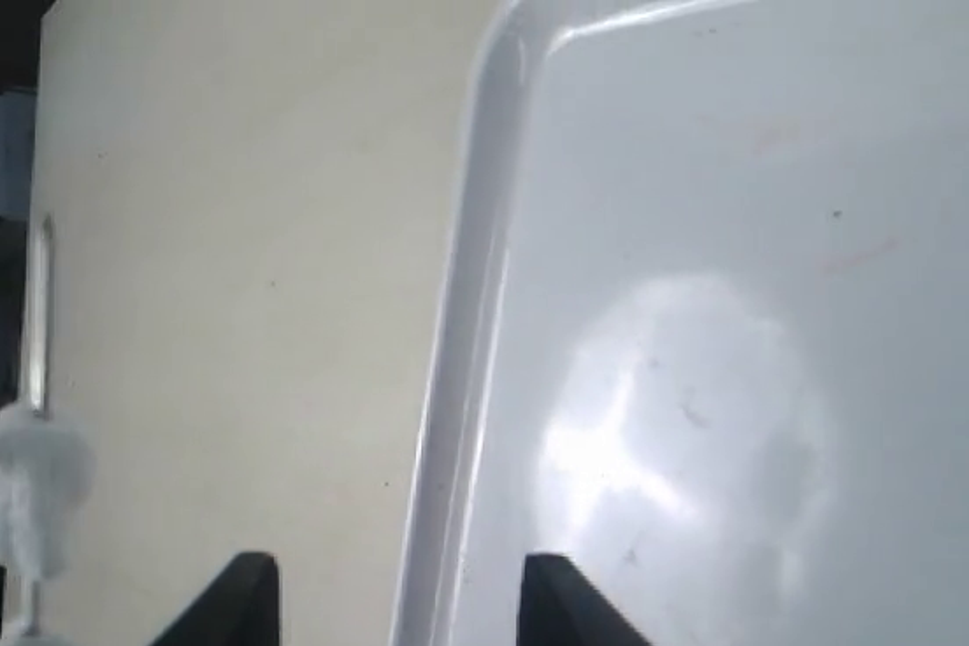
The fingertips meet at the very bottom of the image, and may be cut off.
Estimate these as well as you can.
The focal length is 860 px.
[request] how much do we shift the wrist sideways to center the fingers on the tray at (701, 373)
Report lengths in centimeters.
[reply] Right: 6.5cm
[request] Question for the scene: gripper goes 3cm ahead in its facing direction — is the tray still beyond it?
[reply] Yes
